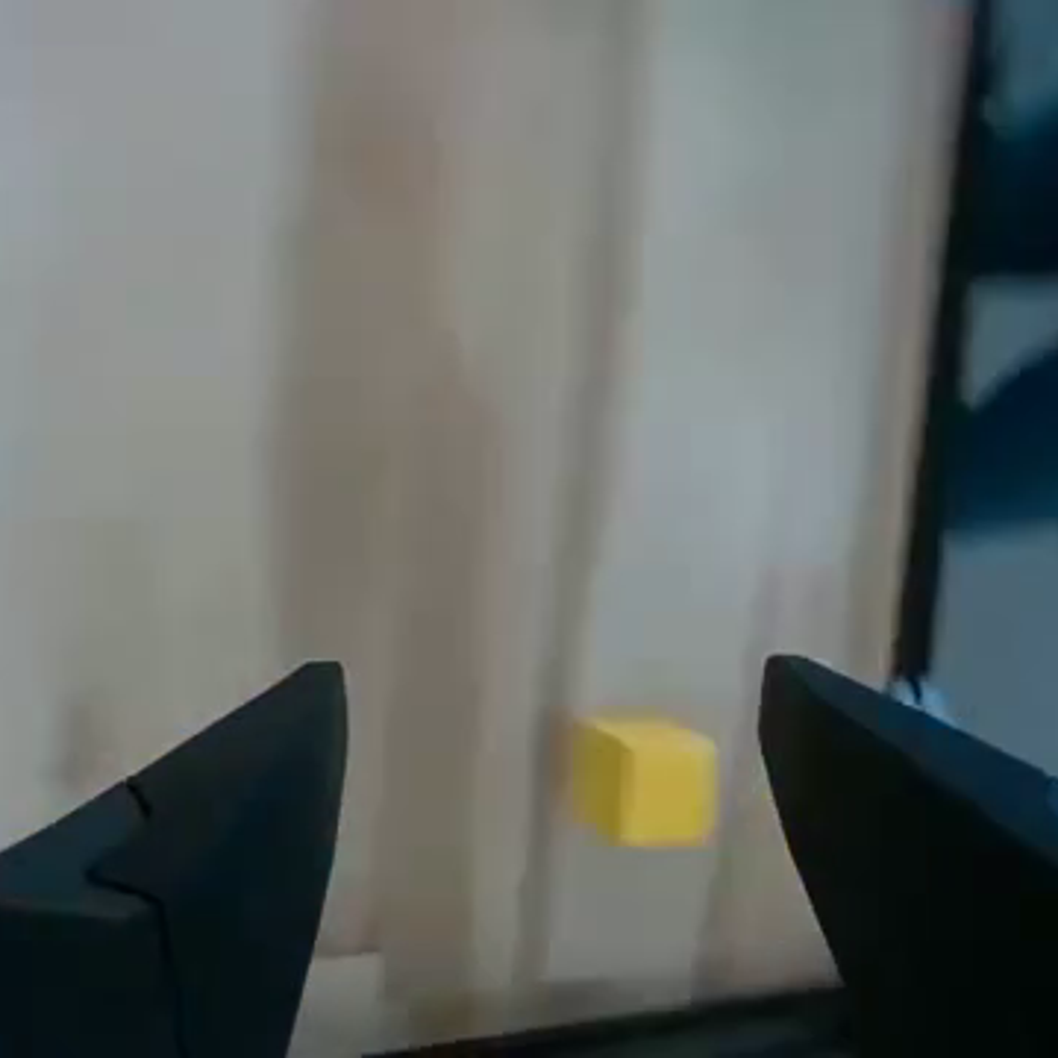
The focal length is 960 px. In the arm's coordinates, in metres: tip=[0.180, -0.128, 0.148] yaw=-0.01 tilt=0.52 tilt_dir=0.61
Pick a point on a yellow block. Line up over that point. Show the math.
Yellow block: at (642, 759)
Going straight down, the gripper lands at: (255, 580)
Error right in the picture ≈ 0.106 m
Error up in the picture ≈ -0.056 m
Picture right, in the arm's axes = (cos(yaw), sin(yaw)) = (cos(-0.01), sin(-0.01)) = (1.000, -0.010)
Picture up, in the arm's axes = (-sin(yaw), cos(yaw)) = (0.010, 1.000)
Move = error right × picture right + error up × picture up = 0.106 × (1.000, -0.010) + (-0.056) × (0.010, 1.000) = (0.105, -0.057) m
Goal = tip + move = (0.180, -0.128) + (0.105, -0.057) = (0.285, -0.185) m
Length of the move = √(0.105² + (-0.057)²) = 0.119 m
Lined up already (within 0.02 m)? 0.119 ≥ 0.02, so no
